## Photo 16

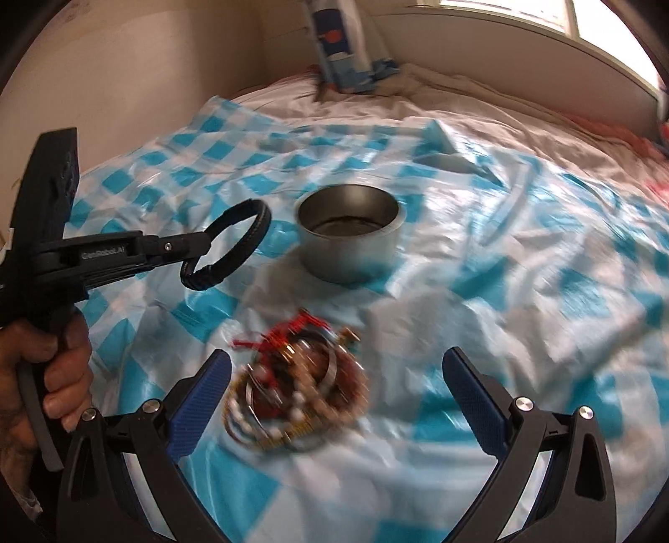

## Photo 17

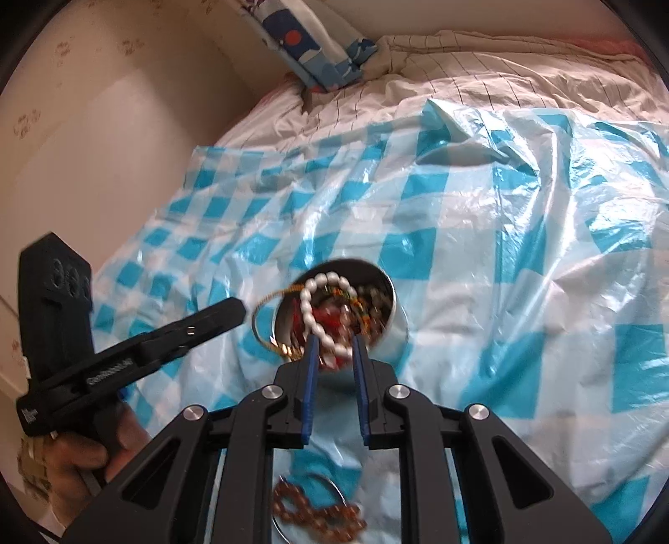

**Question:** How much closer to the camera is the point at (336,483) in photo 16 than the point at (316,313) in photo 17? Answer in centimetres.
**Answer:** 9.2 cm

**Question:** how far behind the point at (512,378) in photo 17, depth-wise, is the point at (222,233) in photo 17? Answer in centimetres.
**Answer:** about 35.5 cm

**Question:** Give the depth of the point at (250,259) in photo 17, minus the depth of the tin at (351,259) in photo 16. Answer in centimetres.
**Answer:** 14.0 cm

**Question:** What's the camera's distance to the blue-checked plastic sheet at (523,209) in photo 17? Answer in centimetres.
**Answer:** about 18.5 cm

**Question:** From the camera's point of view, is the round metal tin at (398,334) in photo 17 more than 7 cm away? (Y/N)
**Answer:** Y

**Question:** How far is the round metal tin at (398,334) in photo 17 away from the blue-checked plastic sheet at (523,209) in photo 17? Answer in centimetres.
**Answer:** about 16.7 cm

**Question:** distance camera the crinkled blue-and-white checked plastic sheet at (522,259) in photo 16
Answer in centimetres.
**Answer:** about 19.0 cm

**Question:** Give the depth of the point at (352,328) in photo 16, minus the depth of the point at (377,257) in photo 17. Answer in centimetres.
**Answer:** -6.1 cm

